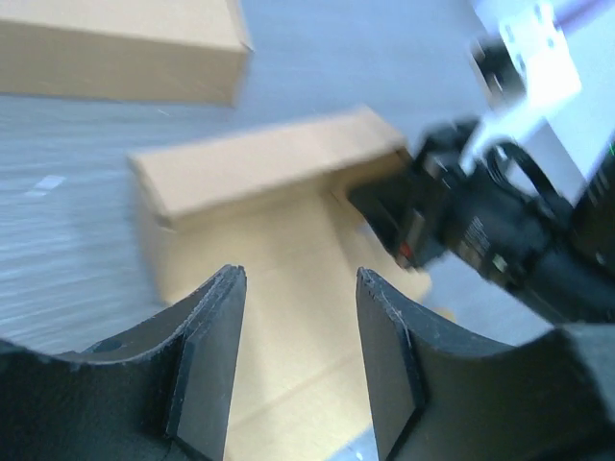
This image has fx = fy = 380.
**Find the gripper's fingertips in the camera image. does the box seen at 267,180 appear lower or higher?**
higher

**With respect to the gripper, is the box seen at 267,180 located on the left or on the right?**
left

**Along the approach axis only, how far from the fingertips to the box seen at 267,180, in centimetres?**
8.9

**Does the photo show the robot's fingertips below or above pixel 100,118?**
below

